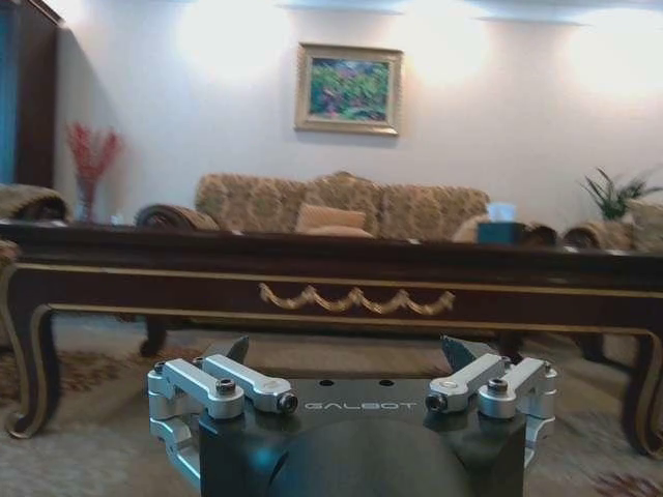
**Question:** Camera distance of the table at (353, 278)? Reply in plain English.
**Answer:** From the look of it, the table at (353, 278) is 0.96 metres from the camera.

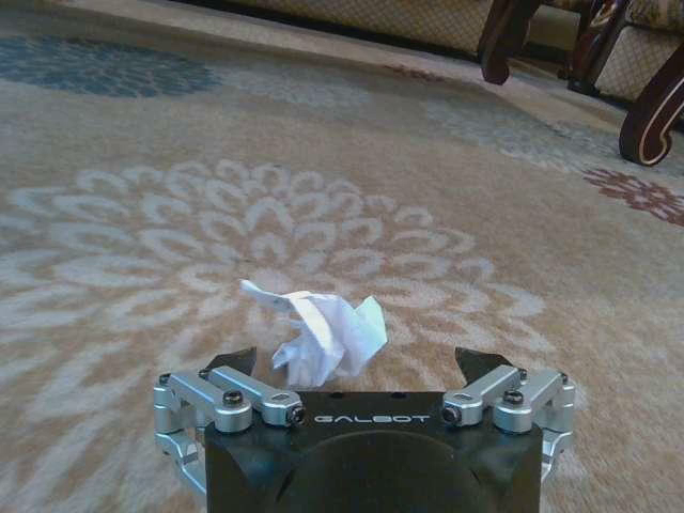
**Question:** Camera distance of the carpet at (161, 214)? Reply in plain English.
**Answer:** From the look of it, the carpet at (161, 214) is 0.36 metres from the camera.

